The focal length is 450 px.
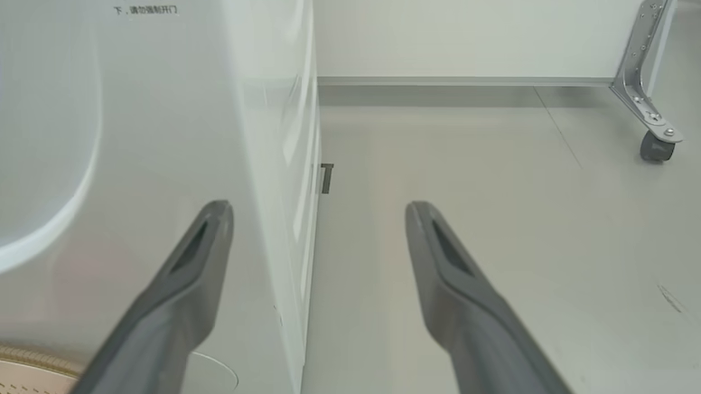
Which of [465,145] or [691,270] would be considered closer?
[691,270]

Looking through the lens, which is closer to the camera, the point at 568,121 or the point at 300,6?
the point at 300,6

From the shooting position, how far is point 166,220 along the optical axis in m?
0.25

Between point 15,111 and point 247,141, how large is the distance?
0.426 feet

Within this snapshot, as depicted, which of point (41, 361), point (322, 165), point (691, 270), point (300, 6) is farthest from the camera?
point (322, 165)

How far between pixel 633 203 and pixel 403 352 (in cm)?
42.9

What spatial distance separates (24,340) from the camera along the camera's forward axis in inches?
13.49

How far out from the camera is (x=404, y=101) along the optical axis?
88.6cm

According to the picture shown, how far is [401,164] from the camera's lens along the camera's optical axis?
0.74 meters

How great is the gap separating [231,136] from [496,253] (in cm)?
47.5

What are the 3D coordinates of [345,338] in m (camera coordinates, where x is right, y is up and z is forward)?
(-0.007, -0.156, 0.506)

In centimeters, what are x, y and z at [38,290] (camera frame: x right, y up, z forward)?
(-22.2, -6.7, 29.7)

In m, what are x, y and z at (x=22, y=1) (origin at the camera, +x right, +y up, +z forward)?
(-0.148, 0.088, 0.179)

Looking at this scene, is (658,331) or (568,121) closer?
(658,331)

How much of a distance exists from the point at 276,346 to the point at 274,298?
63 millimetres

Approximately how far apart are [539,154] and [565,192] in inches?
3.67

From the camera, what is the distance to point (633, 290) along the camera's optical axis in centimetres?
57.1

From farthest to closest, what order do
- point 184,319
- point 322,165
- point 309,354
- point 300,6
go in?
point 322,165 > point 309,354 > point 300,6 > point 184,319

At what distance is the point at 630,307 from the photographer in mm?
553

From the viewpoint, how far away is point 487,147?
78.2cm

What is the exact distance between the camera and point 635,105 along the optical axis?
79.2cm

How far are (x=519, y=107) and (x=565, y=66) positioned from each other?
0.337ft

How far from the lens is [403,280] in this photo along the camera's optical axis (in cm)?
56.8
